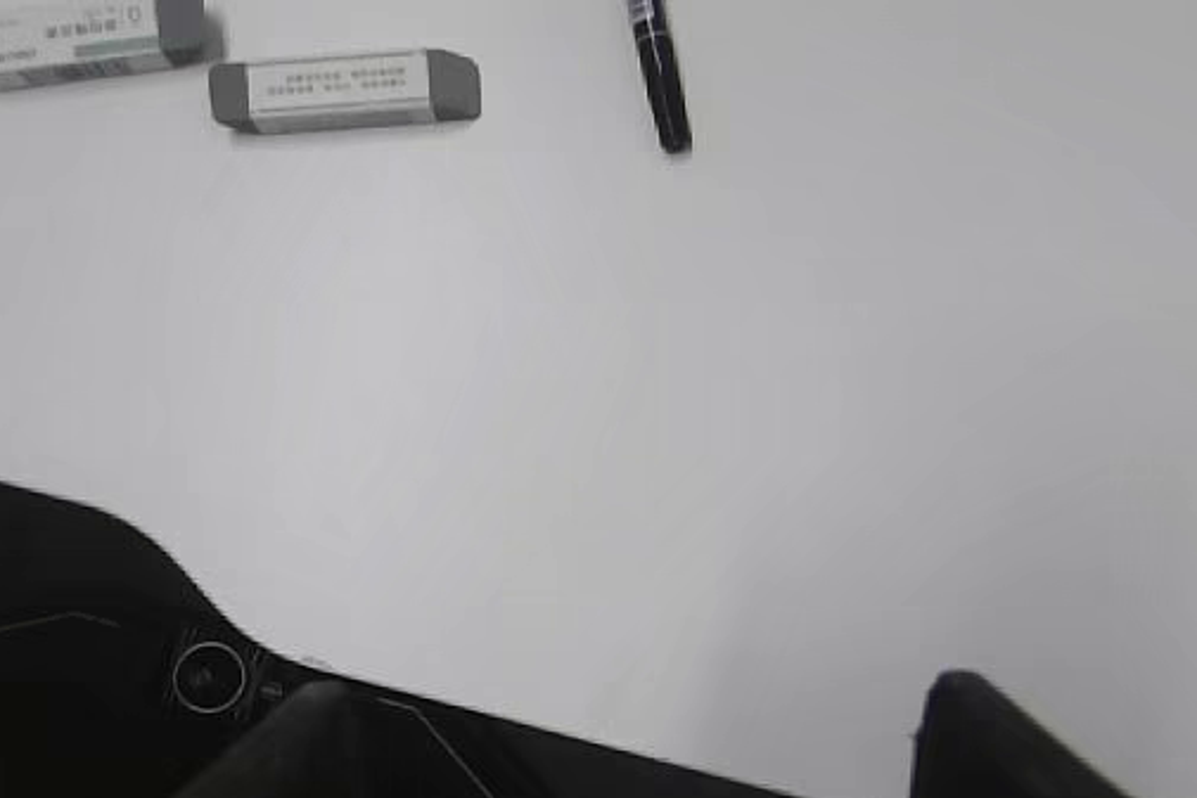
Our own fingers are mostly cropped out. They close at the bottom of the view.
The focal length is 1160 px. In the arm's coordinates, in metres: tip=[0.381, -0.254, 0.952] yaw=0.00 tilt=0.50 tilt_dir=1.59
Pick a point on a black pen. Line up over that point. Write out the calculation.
Black pen: at (657, 58)
Spot straight below the gripper: (644, 675)
Error right in the image ≈ 0.005 m
Error up in the image ≈ 0.153 m
Image right, in the arm's axes = (cos(yaw), sin(yaw)) = (cos(0.00), sin(0.00)) = (1.000, 0.000)
Image up, in the arm's axes = (-sin(yaw), cos(yaw)) = (0.000, 1.000)
Move = error right × image right + error up × image up = 0.005 × (1.000, 0.000) + 0.153 × (0.000, 1.000) = (0.005, 0.153) m
Goal = tip + move = (0.381, -0.254) + (0.005, 0.153) = (0.386, -0.101) m
Length of the move = √(0.005² + 0.153²) = 0.153 m
Lined up before the move (within 0.02 m)? 0.153 ≥ 0.02, so no
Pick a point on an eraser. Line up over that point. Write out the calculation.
Eraser: at (394, 88)
Spot straight below the gripper: (644, 675)
Error right in the image ≈ -0.059 m
Error up in the image ≈ 0.144 m
Image right, in the arm's axes = (cos(yaw), sin(yaw)) = (cos(0.00), sin(0.00)) = (1.000, 0.000)
Image up, in the arm's axes = (-sin(yaw), cos(yaw)) = (0.000, 1.000)
Move = error right × image right + error up × image up = -0.059 × (1.000, 0.000) + 0.144 × (0.000, 1.000) = (-0.059, 0.144) m
Goal = tip + move = (0.381, -0.254) + (-0.059, 0.144) = (0.322, -0.110) m
Length of the move = √((-0.059)² + 0.144²) = 0.156 m
Lined up before the move (within 0.02 m)? 0.156 ≥ 0.02, so no
